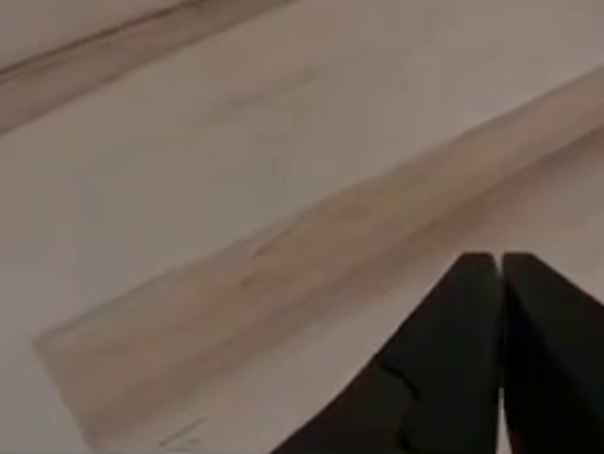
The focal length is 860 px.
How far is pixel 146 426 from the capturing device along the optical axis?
20.3 cm

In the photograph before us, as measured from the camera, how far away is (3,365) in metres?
0.199

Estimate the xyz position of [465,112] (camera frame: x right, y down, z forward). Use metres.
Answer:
(0.039, -0.027, 0.198)

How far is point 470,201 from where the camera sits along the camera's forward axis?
0.200 metres

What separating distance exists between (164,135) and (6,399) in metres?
0.067

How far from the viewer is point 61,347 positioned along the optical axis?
199 mm

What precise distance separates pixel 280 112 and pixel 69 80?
0.046 meters

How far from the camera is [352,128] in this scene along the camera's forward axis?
0.197 m

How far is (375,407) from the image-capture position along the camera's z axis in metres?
0.068

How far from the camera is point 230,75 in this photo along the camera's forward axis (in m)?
0.194

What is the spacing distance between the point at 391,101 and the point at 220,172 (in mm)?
42

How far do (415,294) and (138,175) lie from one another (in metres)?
0.069

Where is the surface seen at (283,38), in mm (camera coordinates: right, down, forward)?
(-4, -43, 193)

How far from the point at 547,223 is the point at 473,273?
0.365 feet

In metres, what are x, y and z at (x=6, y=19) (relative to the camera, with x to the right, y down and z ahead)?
(-0.062, -0.045, 0.190)

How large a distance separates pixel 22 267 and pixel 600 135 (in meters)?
0.136

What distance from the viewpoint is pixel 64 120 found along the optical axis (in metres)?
0.193

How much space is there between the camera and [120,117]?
0.194m
